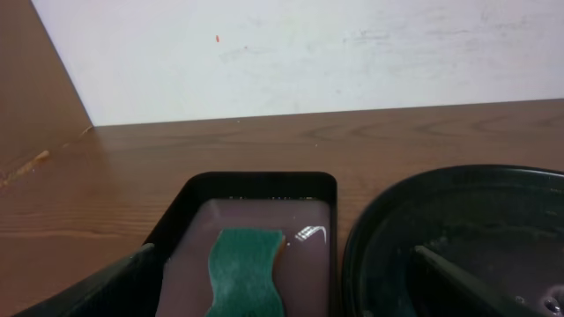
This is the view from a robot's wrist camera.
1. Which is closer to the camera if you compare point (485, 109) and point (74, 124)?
For point (485, 109) versus point (74, 124), closer to the camera is point (485, 109).
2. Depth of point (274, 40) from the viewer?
From the viewpoint of this photo, point (274, 40) is 0.529 m away.
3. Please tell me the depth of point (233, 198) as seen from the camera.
Point (233, 198) sits 0.381 m from the camera.
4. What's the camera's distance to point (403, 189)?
In this image, the depth of point (403, 189) is roughly 0.347 m.
